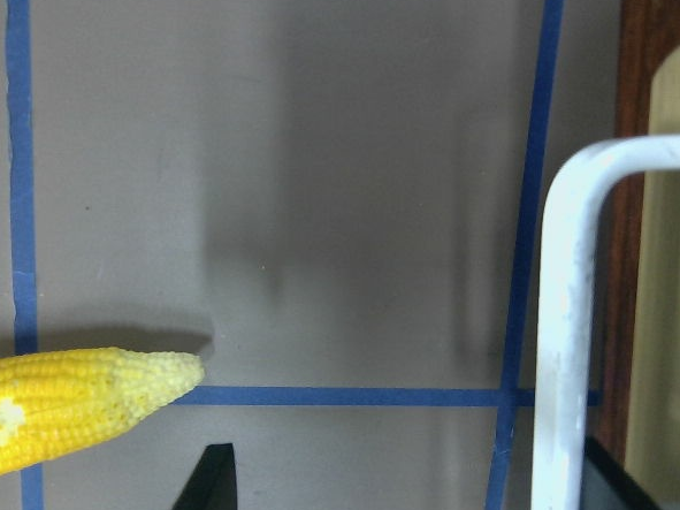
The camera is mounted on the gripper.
Please report the distance between the lens and the white handle at x=562, y=352. (Unit: cm) Round it. Leave out the unit. 15
Could you estimate how far the spot at pixel x=361, y=210 is from the camera, in cm? Round it. Leave out the unit. 27
Give the depth of the spot at pixel x=473, y=202 relative to the camera. (Unit: cm) Round it. Leave out the unit. 27
